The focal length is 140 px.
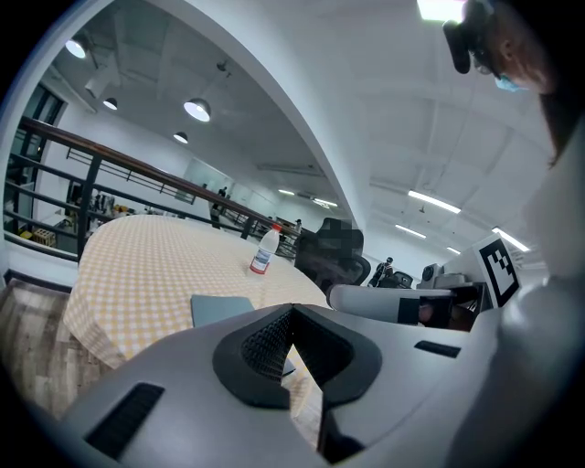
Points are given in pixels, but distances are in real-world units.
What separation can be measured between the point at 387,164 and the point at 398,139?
89.3 cm

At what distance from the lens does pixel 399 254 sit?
436.2 centimetres

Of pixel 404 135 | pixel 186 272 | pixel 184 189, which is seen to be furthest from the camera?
pixel 404 135

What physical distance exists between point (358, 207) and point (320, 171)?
1787mm

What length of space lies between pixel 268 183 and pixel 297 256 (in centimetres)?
579.8

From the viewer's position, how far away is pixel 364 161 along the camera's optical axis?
9.425ft

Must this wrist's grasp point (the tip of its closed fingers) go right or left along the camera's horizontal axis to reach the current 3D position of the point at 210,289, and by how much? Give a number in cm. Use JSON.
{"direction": "left", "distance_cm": 22.2}

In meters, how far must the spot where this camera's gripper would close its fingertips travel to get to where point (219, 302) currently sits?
0.268

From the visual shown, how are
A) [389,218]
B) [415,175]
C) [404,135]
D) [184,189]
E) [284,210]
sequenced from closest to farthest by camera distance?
[184,189] < [404,135] < [415,175] < [389,218] < [284,210]

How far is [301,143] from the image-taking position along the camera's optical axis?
3387 mm

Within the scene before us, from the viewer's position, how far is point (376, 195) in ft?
13.658

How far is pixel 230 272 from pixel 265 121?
4011 mm

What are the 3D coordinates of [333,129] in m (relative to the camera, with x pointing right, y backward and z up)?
(0.602, -1.677, 1.532)

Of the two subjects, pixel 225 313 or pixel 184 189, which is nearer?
pixel 225 313

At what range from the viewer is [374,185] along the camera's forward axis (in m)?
3.669

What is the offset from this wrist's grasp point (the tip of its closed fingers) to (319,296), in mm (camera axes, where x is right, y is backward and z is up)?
(127, -521, -250)

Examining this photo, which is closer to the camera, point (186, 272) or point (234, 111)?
point (186, 272)

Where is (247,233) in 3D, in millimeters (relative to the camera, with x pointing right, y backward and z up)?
(-458, -1381, 9)

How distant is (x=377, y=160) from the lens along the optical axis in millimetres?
2982

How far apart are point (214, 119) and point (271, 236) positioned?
17.440ft

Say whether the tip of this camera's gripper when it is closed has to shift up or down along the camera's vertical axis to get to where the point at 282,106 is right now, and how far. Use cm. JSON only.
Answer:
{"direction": "up", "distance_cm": 142.2}

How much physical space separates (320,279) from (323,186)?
505.1 centimetres

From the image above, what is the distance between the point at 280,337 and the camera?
0.079m

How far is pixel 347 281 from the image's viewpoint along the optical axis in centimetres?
76.3

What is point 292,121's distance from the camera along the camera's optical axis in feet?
4.395

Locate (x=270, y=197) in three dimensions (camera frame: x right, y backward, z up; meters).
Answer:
(-1.013, -6.291, 1.716)

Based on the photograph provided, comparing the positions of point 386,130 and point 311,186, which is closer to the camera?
point 386,130
